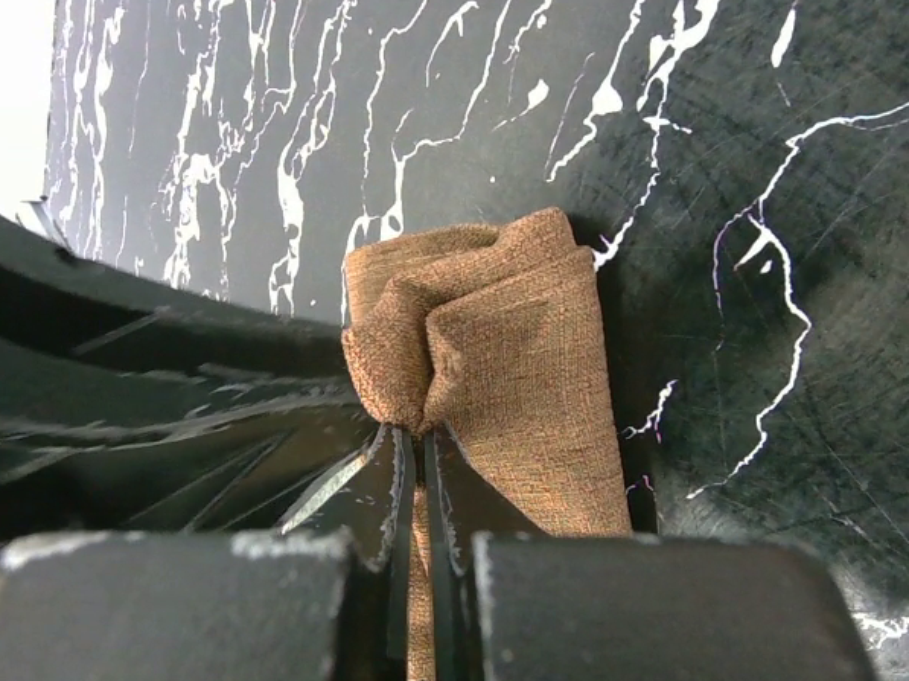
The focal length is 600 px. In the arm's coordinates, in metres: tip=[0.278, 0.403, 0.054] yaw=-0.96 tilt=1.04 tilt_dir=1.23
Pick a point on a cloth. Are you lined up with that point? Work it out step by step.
Cloth: at (474, 335)
Going straight down, the gripper lands at: (420, 428)
Error right in the picture ≈ 0.017 m
Error up in the picture ≈ 0.024 m
Picture right, in the arm's axes = (cos(yaw), sin(yaw)) = (cos(-0.96), sin(-0.96)) = (0.574, -0.819)
Picture up, in the arm's axes = (-sin(yaw), cos(yaw)) = (0.819, 0.574)
Move = error right * picture right + error up * picture up = 0.017 * (0.574, -0.819) + 0.024 * (0.819, 0.574) = (0.029, 0.000) m
Goal = tip + move = (0.278, 0.403) + (0.029, 0.000) = (0.307, 0.403) m
Distance to move = sqrt(0.029^2 + 0.000^2) = 0.029 m
Lined up (within 0.02 m)? 0.029 >= 0.02, so no
